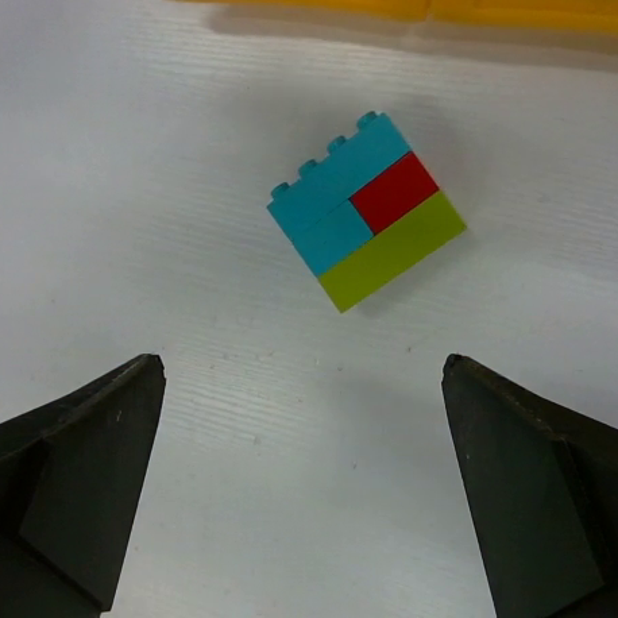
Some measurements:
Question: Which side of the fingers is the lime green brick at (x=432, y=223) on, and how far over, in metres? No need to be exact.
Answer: Right: 0.05 metres.

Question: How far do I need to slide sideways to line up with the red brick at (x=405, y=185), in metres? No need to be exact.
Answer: Right: 0.04 metres.

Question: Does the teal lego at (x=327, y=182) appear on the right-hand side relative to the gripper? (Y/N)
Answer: Y.

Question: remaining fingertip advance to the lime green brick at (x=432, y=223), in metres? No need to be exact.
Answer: Around 0.08 metres.

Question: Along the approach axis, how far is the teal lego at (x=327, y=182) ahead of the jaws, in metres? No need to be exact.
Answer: Around 0.10 metres.

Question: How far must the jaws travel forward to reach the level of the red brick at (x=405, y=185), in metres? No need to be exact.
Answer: Around 0.09 metres.

